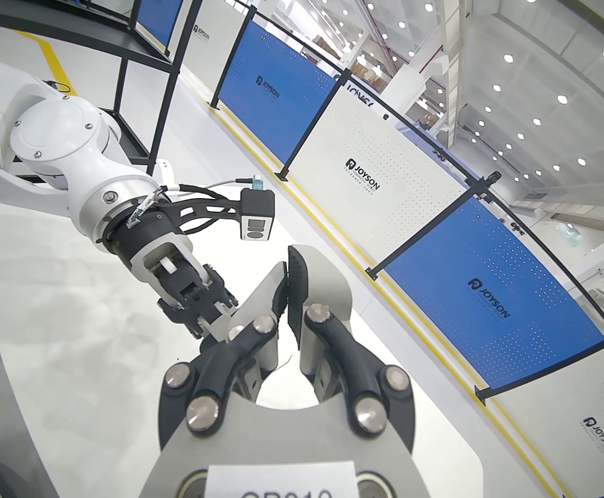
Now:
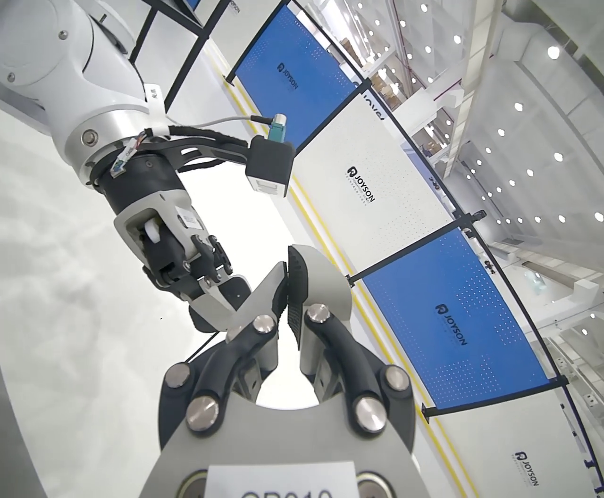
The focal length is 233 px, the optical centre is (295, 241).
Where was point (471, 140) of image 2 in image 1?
[467, 103]
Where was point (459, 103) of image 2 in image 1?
[447, 69]
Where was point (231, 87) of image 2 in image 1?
[217, 111]
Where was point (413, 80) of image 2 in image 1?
[394, 58]
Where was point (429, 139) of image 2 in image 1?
[424, 112]
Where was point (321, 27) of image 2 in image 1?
[290, 32]
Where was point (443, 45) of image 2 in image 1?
[416, 16]
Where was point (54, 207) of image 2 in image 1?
[55, 270]
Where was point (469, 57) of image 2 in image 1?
[445, 22]
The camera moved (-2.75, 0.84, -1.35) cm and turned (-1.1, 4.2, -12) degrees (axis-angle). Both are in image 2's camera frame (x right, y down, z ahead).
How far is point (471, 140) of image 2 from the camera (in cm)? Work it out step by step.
In image 1: (467, 103)
Lens distortion: too large to triangulate
Depth by eye ≈ 538.2 cm
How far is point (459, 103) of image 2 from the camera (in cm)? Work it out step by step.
In image 1: (447, 69)
Lens distortion: too large to triangulate
Depth by eye ≈ 427.8 cm
